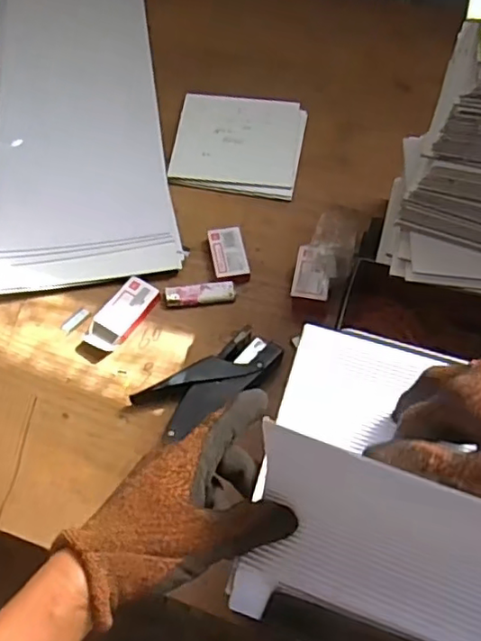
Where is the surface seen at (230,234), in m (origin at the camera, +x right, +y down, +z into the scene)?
(-0.012, -0.100, 0.689)

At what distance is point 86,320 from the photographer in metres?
0.640

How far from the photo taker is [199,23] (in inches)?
35.73

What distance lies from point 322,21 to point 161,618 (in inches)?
44.89

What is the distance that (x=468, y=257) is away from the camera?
1.727ft

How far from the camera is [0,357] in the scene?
2.034ft

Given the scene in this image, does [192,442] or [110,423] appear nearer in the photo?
[192,442]

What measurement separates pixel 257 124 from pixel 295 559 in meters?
0.582

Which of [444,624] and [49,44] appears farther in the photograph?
[49,44]

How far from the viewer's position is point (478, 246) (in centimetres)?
52.3

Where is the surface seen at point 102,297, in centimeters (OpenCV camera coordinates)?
(-15.3, -2.6, 65.3)

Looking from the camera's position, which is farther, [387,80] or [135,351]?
[387,80]

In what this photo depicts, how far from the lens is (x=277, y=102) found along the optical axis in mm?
813

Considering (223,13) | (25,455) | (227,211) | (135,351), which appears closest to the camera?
(25,455)

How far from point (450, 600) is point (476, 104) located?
32.0 cm

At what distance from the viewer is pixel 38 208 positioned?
29.38 inches

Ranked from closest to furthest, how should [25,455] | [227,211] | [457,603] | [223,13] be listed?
1. [457,603]
2. [25,455]
3. [227,211]
4. [223,13]

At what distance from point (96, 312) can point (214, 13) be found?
56.6 cm

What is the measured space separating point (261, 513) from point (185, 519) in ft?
0.153

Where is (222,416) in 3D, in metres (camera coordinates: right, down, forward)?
(-0.012, 0.060, 0.382)

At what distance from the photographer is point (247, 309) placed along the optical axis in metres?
0.657

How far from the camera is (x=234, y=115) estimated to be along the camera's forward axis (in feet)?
2.604

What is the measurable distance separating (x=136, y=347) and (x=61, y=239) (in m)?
0.199
